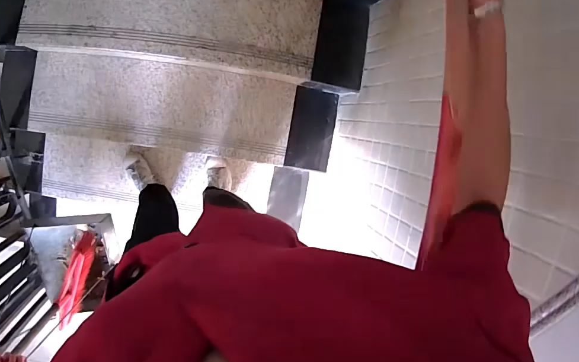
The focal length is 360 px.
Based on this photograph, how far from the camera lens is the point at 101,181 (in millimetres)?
1232

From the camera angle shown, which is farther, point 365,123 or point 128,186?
point 128,186

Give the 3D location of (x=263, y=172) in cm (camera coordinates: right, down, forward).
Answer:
(-10.0, -3.2, 139.1)

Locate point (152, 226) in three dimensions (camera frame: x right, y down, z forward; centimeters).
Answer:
(-35.2, 11.9, 89.0)

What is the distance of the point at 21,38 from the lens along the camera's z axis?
0.790 meters

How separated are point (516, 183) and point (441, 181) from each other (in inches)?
7.79

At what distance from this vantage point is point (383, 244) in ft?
2.561

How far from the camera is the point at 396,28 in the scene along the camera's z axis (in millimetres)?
831

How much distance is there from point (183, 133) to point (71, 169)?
0.511 metres

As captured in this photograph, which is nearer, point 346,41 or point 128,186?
point 346,41

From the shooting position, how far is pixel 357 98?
3.474 feet

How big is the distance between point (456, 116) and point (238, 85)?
89.0 centimetres

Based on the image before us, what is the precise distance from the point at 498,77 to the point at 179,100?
3.184ft

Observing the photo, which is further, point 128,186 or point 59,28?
point 128,186

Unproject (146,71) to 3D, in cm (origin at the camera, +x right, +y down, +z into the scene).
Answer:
(-44.7, -34.9, 105.3)

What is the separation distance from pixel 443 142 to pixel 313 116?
2.867 ft

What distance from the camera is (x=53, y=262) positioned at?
101.2 cm

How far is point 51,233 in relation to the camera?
96.9 centimetres

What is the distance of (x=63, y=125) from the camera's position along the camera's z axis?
102.9cm

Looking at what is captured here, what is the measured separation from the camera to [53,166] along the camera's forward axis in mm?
1186

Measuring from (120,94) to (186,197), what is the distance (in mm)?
449
